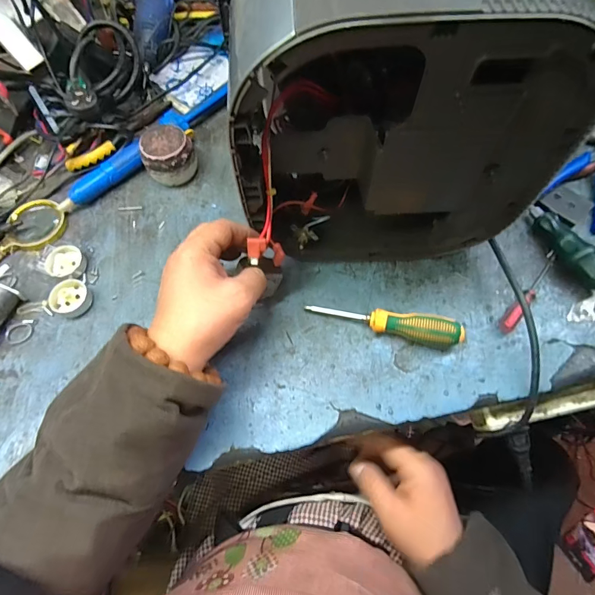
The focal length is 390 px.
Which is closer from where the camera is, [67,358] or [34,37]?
[67,358]

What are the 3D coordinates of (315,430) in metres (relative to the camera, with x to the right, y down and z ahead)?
(0.017, 0.124, 0.365)

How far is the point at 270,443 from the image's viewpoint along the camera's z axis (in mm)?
361

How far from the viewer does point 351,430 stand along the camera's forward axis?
37.0 cm

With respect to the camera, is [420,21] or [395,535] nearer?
[420,21]

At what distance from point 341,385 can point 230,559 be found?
0.602 feet

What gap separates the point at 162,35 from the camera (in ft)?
1.84

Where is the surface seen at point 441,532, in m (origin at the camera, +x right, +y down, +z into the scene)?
(0.132, 0.215, 0.358)

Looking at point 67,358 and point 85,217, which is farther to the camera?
point 85,217

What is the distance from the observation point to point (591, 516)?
1017mm

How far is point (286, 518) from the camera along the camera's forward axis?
1.435 ft

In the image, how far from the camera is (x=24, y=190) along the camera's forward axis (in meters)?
0.51

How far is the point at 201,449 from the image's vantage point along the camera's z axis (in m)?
0.36

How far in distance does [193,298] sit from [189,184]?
0.845 feet

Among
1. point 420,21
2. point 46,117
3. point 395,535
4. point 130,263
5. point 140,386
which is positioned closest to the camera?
point 420,21

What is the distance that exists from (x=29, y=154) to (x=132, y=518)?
20.48 inches

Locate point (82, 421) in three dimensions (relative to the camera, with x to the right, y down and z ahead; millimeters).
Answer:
(-156, 91, 285)

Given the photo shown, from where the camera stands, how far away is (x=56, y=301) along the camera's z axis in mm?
429

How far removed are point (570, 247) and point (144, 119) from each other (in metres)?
0.55

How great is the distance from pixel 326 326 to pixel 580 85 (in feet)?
0.91

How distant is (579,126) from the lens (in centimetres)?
27.5

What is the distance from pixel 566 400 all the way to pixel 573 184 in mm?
264

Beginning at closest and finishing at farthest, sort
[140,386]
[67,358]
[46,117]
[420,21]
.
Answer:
[420,21]
[140,386]
[67,358]
[46,117]
